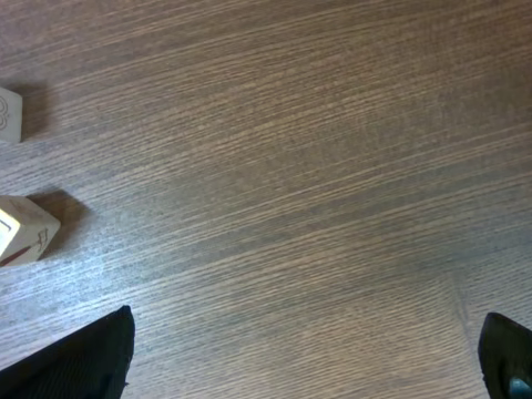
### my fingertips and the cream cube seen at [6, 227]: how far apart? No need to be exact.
7 in

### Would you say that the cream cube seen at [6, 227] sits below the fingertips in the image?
no

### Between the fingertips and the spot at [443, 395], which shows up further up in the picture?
the fingertips

